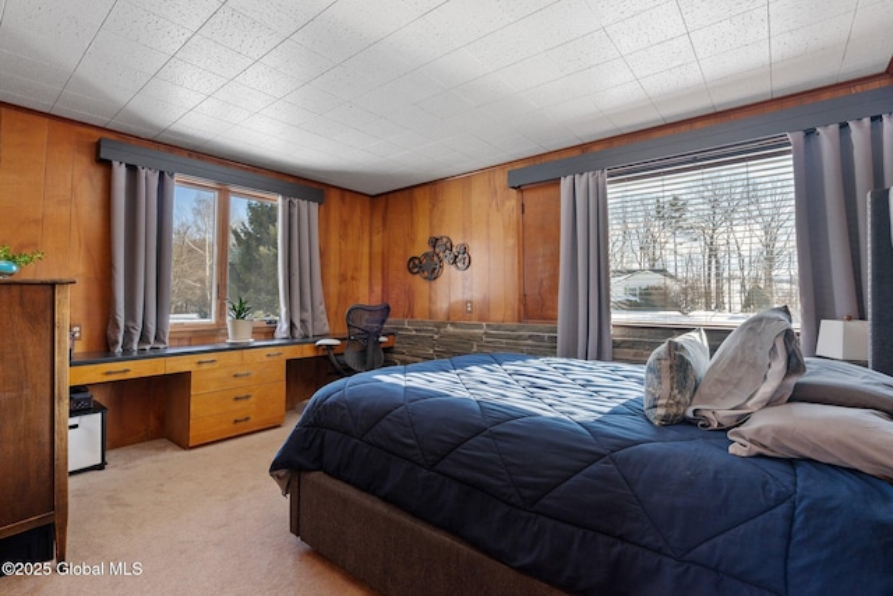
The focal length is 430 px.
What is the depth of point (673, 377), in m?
1.415
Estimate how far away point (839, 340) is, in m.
2.171
